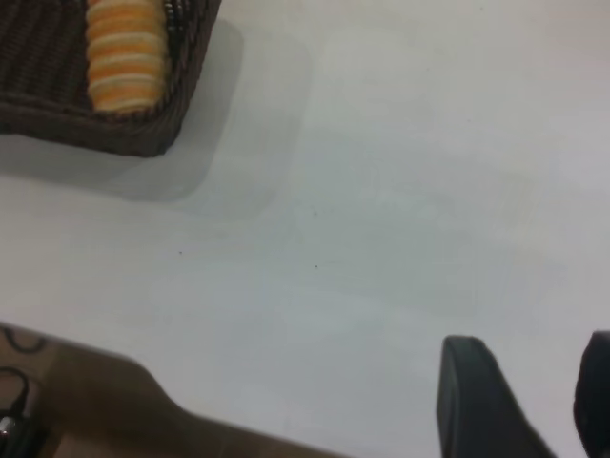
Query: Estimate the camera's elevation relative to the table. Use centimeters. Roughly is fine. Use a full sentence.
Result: The lens's height over the table is 42 centimetres.
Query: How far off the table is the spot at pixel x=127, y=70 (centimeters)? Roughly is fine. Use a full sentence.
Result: Relative to the table, the height of the spot at pixel x=127, y=70 is 6 centimetres.
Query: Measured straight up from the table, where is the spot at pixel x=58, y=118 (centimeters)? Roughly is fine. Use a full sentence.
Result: The spot at pixel x=58, y=118 is 9 centimetres above the table.
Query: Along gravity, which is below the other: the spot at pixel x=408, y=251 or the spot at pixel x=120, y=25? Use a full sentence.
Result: Of the spot at pixel x=408, y=251 and the spot at pixel x=120, y=25, the spot at pixel x=408, y=251 is lower.
